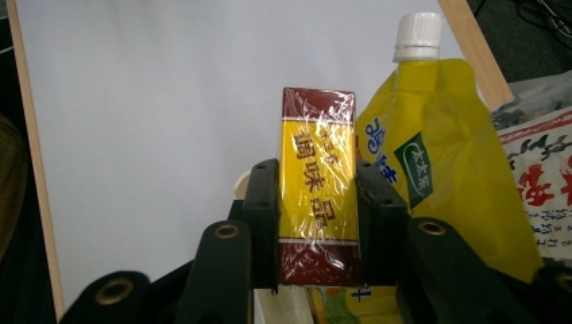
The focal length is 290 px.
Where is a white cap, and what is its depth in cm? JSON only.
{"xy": [417, 43], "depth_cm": 13.6}
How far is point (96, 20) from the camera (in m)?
0.311
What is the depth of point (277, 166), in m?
0.109
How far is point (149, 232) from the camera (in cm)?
27.1
